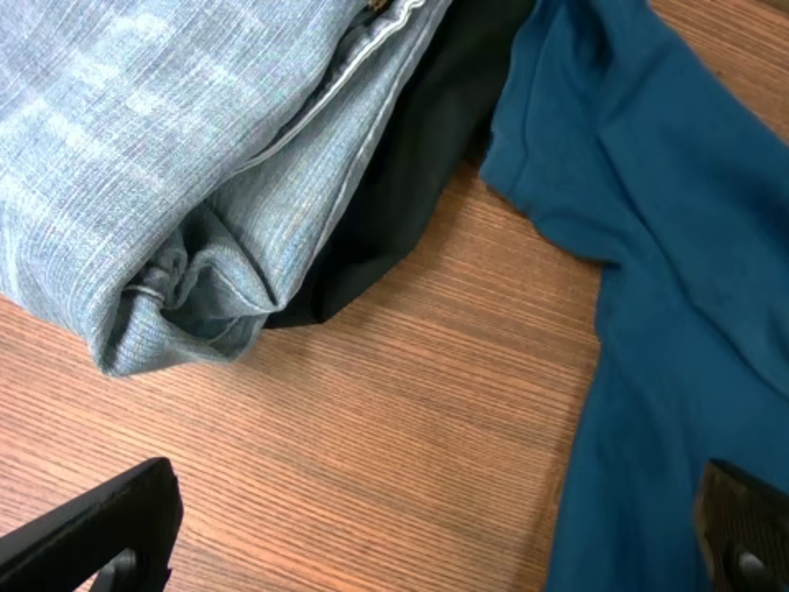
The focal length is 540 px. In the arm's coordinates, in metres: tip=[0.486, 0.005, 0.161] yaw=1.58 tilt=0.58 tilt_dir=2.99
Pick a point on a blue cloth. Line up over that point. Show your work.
Blue cloth: pixel (781, 326)
Where the gripper would land: (402, 403)
Error right in the picture ≈ 0.200 m
Error up in the picture ≈ 0.040 m
Picture right, in the arm's axes = (cos(yaw), sin(yaw)) = (cos(1.58), sin(1.58)) = (-0.009, 1.000)
Picture up, in the arm's axes = (-sin(yaw), cos(yaw)) = (-1.000, -0.009)
Move = error right * picture right + error up * picture up = 0.200 * (-0.009, 1.000) + 0.040 * (-1.000, -0.009) = (-0.042, 0.200) m
New position = tip + move = (0.486, 0.005) + (-0.042, 0.200) = (0.444, 0.205) m
Length of the move = sqrt((-0.042)^2 + 0.200^2) = 0.204 m
Already lined up (within 0.02 m)? 0.204 >= 0.02, so no
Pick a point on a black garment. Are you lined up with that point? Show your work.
Black garment: pixel (442, 112)
Where the gripper would land: (402, 403)
Error right in the picture ≈ 0.015 m
Error up in the picture ≈ 0.132 m
Picture right, in the arm's axes = (cos(yaw), sin(yaw)) = (cos(1.58), sin(1.58)) = (-0.009, 1.000)
Picture up, in the arm's axes = (-sin(yaw), cos(yaw)) = (-1.000, -0.009)
Move = error right * picture right + error up * picture up = 0.015 * (-0.009, 1.000) + 0.132 * (-1.000, -0.009) = (-0.132, 0.014) m
New position = tip + move = (0.486, 0.005) + (-0.132, 0.014) = (0.354, 0.019) m
Length of the move = sqrt((-0.132)^2 + 0.014^2) = 0.133 m
Lined up (within 0.02 m)? 0.133 >= 0.02, so no
